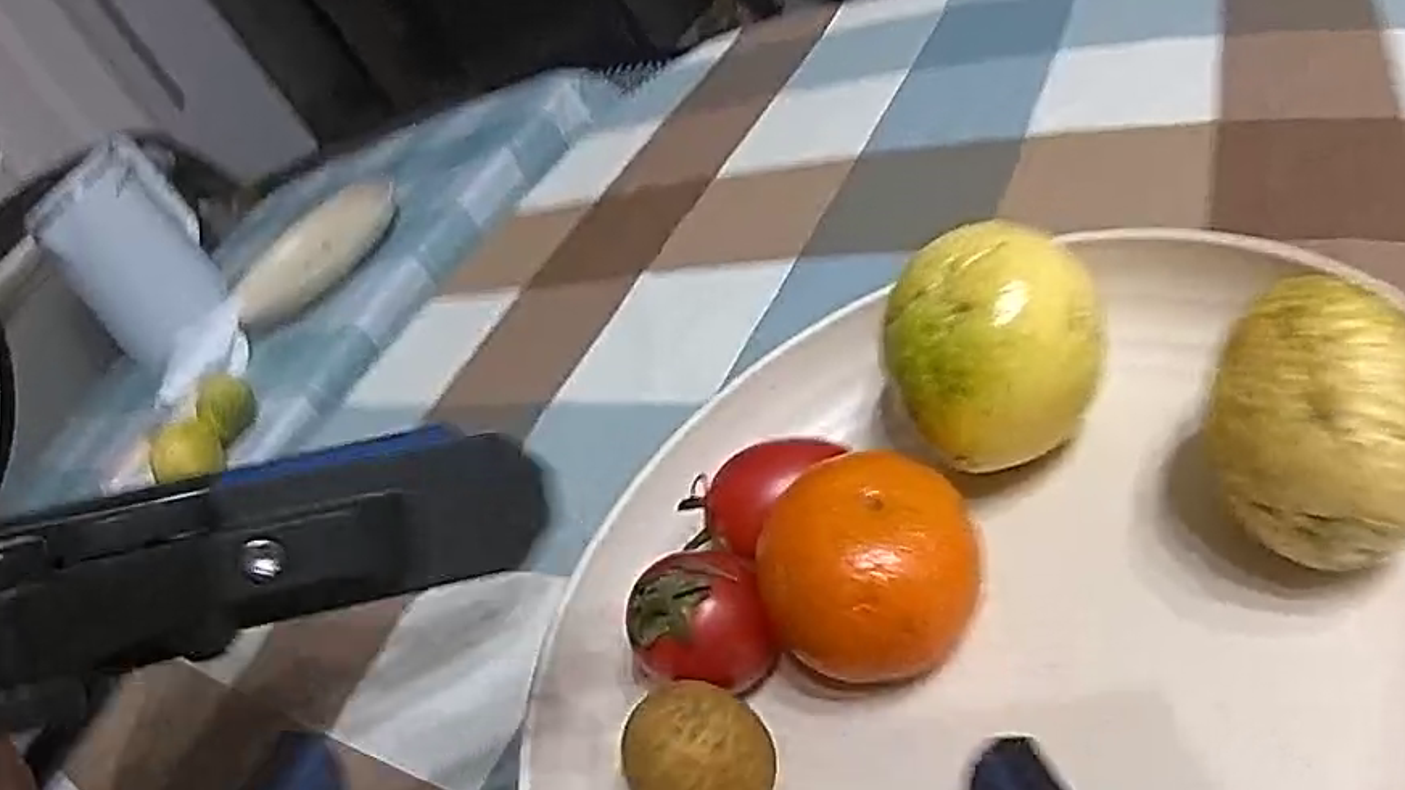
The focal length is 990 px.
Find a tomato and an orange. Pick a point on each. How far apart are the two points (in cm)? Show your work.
Tomato: pixel (692, 613), depth ≈ 17.8 cm
Orange: pixel (871, 562), depth ≈ 16.4 cm
Difference across the image ≈ 3.1 cm
Depth difference = 17.8 - 16.4 = 1.4 cm
Total distance = sqrt(difference across the image^2 + depth difference^2) = sqrt(3.1^2 + 1.4^2) = 3.4 cm
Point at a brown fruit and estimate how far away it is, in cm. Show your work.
Location: (692, 752)
Opposite edges: (622, 761), (774, 761)
Size in pixels = 774 - 622 = 152 px
Actual size ≈ 2.7 cm
Depth = focal length * actual size / size in pixels = 990 * 2.7 / 152 = 17.6 cm
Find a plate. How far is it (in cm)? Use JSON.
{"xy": [1346, 766], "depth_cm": 12.5}
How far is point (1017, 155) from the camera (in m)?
0.288
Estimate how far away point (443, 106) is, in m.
2.361
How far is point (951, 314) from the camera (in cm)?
17.9
